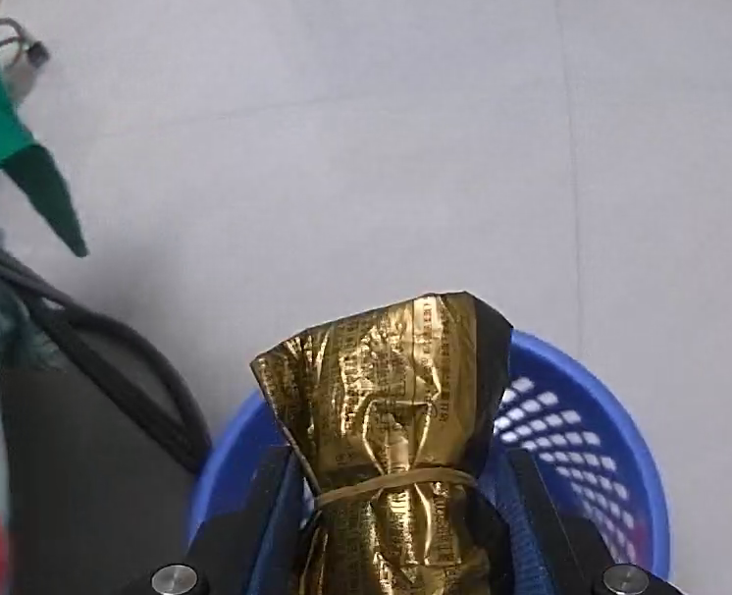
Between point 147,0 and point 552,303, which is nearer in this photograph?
point 552,303

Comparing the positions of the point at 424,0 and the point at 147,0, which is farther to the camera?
the point at 147,0

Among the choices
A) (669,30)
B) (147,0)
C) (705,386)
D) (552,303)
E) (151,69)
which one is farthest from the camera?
(147,0)

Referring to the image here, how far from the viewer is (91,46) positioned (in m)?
1.173

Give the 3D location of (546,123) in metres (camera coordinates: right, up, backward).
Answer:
(0.223, 0.219, -0.712)

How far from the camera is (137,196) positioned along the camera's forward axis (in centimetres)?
85.9

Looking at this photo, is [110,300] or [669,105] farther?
[110,300]

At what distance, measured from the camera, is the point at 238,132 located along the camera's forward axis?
0.862 m

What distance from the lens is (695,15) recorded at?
0.746 m

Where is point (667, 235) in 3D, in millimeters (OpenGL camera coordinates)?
(324, 69, -594)

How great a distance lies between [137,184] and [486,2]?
61.1 centimetres

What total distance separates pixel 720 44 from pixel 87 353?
891mm

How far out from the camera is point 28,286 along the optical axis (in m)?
0.490

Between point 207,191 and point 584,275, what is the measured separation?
1.685 feet

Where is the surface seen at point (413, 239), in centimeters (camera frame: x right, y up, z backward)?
(5.4, 6.6, -68.2)

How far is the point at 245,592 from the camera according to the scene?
3.01 inches

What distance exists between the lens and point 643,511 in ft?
0.871

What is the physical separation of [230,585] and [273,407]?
0.166 ft

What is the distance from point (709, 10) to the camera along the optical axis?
0.744 metres

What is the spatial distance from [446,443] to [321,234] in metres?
0.626

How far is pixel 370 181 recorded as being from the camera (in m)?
0.742

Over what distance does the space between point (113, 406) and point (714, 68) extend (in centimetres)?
84.9

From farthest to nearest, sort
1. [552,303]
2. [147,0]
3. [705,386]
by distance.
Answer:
[147,0] → [552,303] → [705,386]
